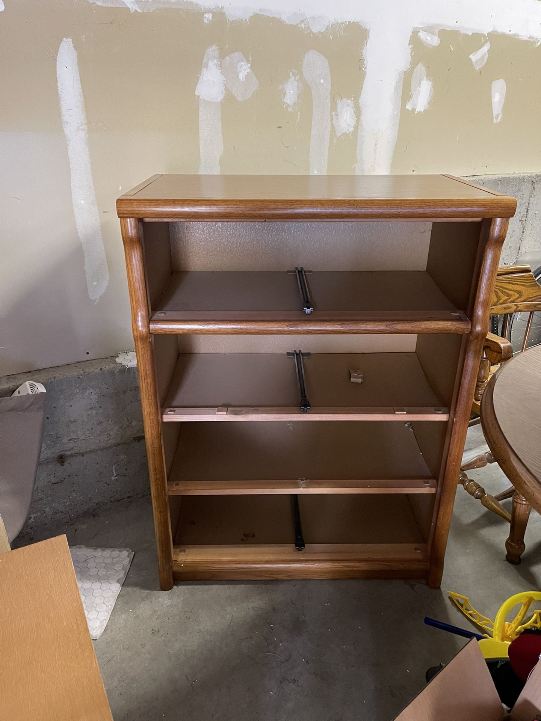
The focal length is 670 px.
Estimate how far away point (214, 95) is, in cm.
193.0
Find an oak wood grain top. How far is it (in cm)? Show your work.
Pixel: (310, 198)
Endpoints: (117, 200), (515, 200)
Apparent size = 515 - 117 = 398 px
True size ≈ 89.2 cm
Distance from the camera = focal length * true size / apparent size = 670 * 89.2 / 398 = 150.2 cm
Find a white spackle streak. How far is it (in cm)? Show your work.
Pixel: (80, 169)
Endpoints: (63, 39), (97, 297)
Apparent size = sqrt((97 - 63)^2 + (297 - 39)^2) = 260 px
True size ≈ 74.2 cm
Distance from the camera = focal length * true size / apparent size = 670 * 74.2 / 260 = 191.2 cm
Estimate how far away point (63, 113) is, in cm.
183.8
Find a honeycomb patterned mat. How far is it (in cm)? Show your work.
Pixel: (99, 582)
Endpoints: (94, 640), (102, 548)
Apparent size = sqrt((102 - 94)^2 + (640 - 548)^2) = 92 px
True size ≈ 27.8 cm
Distance from the camera = focal length * true size / apparent size = 670 * 27.8 / 92 = 202.5 cm
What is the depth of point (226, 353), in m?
2.067
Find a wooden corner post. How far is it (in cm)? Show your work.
Pixel: (149, 396)
Endpoints: (129, 217), (166, 590)
Apparent size = sqrt((166 - 129)^2 + (590 - 217)^2) = 375 px
True size ≈ 94.1 cm
Distance from the camera = focal length * true size / apparent size = 670 * 94.1 / 375 = 168.1 cm
